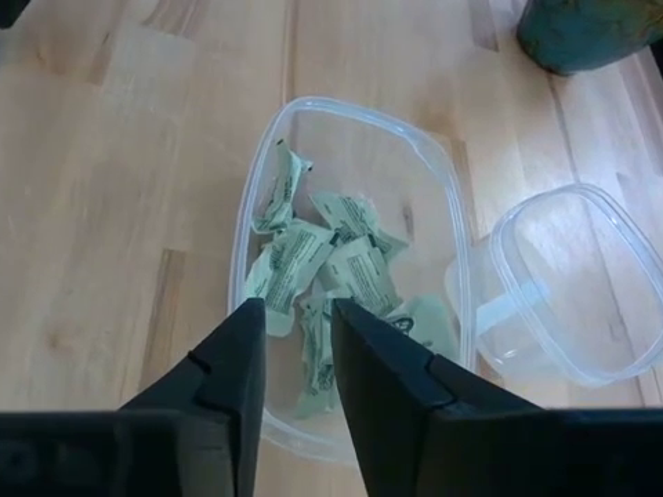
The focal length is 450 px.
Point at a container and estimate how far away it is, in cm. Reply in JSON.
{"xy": [576, 301], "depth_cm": 26.4}
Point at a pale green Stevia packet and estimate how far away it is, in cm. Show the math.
Location: (293, 256)
Edge pixels: (256, 260), (307, 286)
Apparent size = sqrt((307 - 256)**2 + (286 - 260)**2) = 57 px
True size ~ 2.6 cm
Distance = focal length * true size / apparent size = 450 * 2.6 / 57 = 20.5 cm
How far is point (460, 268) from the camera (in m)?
0.23
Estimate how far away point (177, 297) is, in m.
0.20
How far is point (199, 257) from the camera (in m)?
0.20
